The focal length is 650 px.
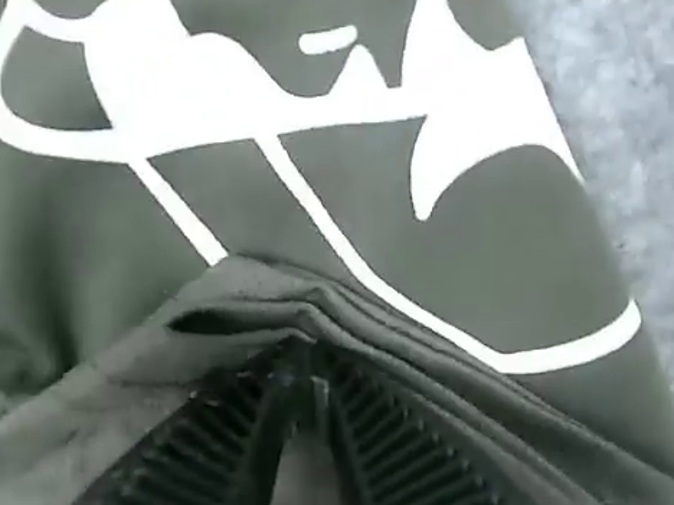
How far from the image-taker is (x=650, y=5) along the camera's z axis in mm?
107

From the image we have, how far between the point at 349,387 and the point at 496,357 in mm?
28

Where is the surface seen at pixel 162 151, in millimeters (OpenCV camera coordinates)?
(-28, -16, 106)

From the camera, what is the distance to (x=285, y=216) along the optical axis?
11.0 centimetres

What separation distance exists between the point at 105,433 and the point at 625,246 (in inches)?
3.96

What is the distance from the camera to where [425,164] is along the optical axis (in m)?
0.11

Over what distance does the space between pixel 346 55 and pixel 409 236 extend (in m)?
0.03

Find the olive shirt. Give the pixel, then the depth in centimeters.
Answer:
[262,180], 10.8 centimeters

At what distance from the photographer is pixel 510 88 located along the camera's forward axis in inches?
4.07

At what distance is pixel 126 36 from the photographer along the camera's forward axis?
100mm

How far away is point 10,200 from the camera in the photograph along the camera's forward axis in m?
0.11

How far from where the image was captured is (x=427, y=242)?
0.11m

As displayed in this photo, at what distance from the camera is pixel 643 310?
120 mm

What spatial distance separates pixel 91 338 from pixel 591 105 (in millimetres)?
95

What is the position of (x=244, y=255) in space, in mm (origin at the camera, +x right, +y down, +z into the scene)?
(-16, 1, 113)
